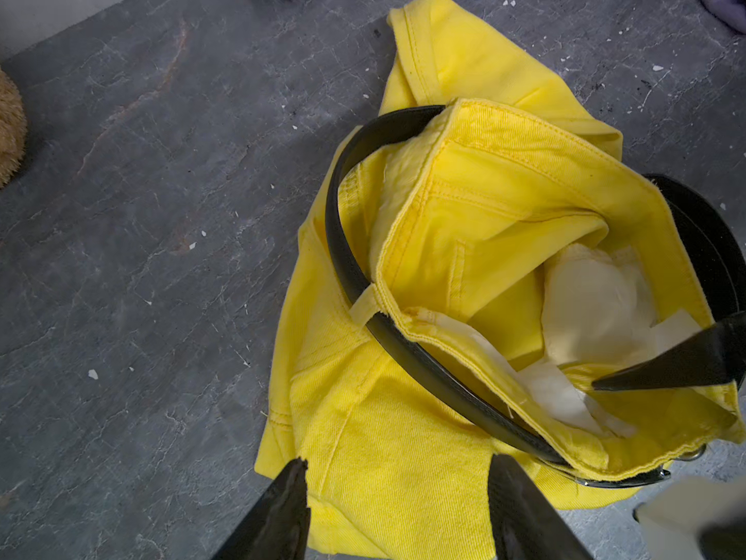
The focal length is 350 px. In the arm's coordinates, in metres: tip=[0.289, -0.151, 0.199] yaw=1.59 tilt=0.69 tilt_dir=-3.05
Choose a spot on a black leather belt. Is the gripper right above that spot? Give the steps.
Black leather belt: at (401, 125)
Where the gripper would land: (410, 418)
Offset right in the picture ≈ -0.004 m
Offset up in the picture ≈ 0.180 m
Picture right, in the arm's axes = (cos(yaw), sin(yaw)) = (cos(1.59), sin(1.59)) = (-0.019, 1.000)
Picture up, in the arm's axes = (-sin(yaw), cos(yaw)) = (-1.000, -0.019)
Move = offset right × picture right + offset up × picture up = -0.004 × (-0.019, 1.000) + 0.180 × (-1.000, -0.019) = (-0.180, -0.007) m
Goal = tip + move = (0.289, -0.151) + (-0.180, -0.007) = (0.109, -0.158) m
Length of the move = √((-0.180)² + (-0.007)²) = 0.180 m
Lined up (within 0.02 m)? 0.180 ≥ 0.02, so no
